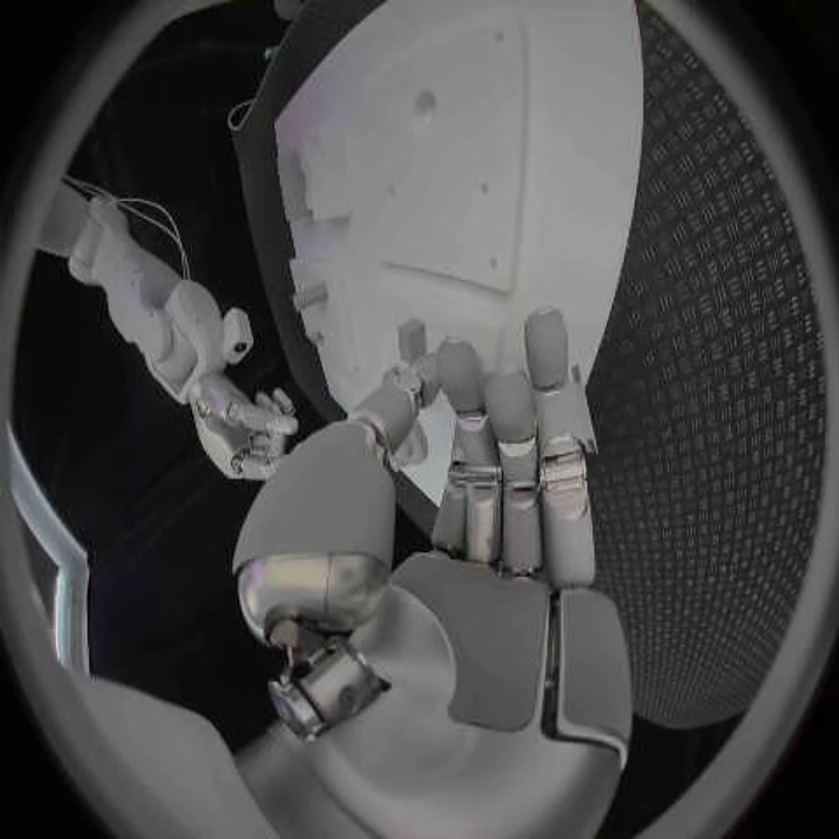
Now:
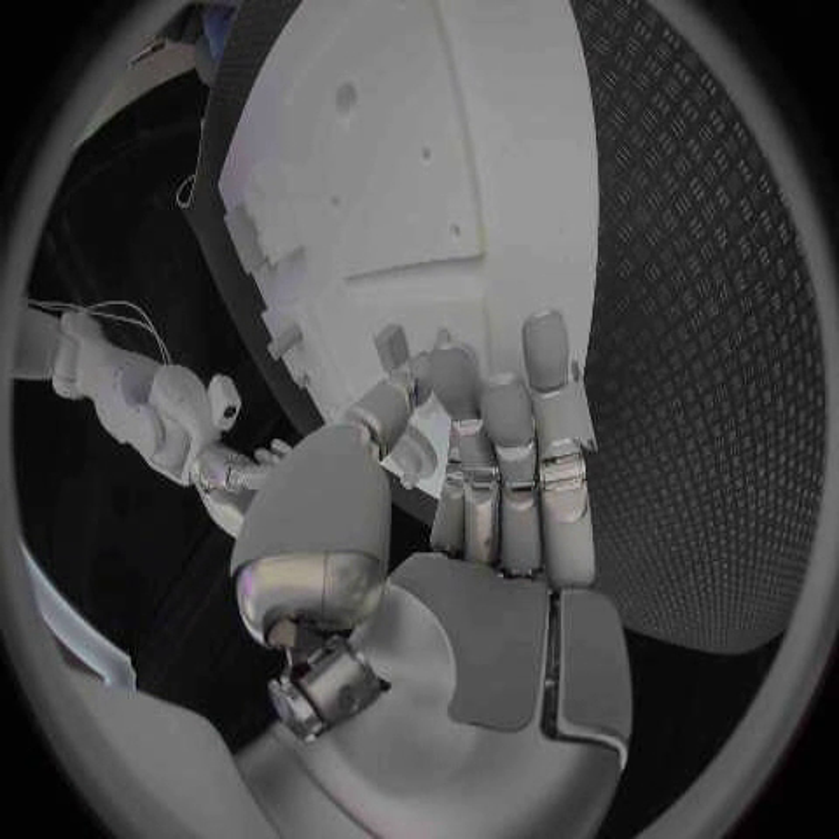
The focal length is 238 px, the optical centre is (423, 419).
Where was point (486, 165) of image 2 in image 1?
[533, 217]
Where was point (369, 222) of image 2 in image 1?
[418, 223]
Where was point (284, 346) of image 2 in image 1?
[306, 301]
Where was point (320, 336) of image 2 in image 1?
[345, 304]
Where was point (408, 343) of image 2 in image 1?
[426, 342]
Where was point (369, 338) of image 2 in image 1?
[393, 324]
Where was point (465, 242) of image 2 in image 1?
[500, 276]
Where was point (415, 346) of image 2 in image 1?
[432, 346]
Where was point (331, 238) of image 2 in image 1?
[378, 221]
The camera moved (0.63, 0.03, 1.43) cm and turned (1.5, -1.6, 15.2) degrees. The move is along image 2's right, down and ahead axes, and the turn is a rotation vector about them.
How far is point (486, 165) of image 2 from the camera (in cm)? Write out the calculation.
Same point in image 1: (533, 217)
Lens distortion: too large to triangulate
Depth ≈ 7.5 cm
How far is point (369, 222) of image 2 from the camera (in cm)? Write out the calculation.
Same point in image 1: (418, 223)
Lens distortion: too large to triangulate
Depth ≈ 11.5 cm
